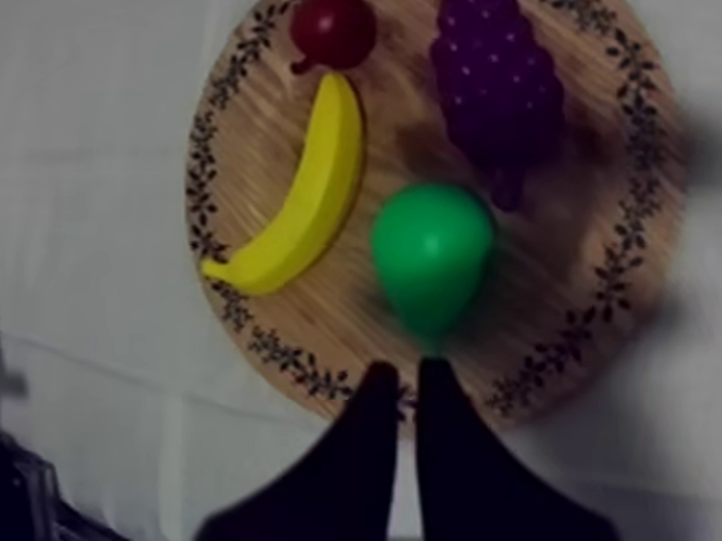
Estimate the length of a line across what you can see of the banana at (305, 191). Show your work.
True size ≈ 12.3 cm
Endpoints: (241, 290), (358, 111)
Apparent size = √((358 − 241)² + (290 − 111)²) = 214 px
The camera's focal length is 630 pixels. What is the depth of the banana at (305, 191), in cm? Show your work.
Depth = focal length × true size ÷ apparent size = 630 × 12.3 ÷ 214 = 36.2 cm
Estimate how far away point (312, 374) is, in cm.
36.2
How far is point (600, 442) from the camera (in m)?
0.318
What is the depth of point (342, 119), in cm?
33.8
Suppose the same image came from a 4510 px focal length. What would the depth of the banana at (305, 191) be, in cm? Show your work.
Depth = focal length × true size ÷ apparent size = 4510 × 12.3 ÷ 214 = 259.2 cm
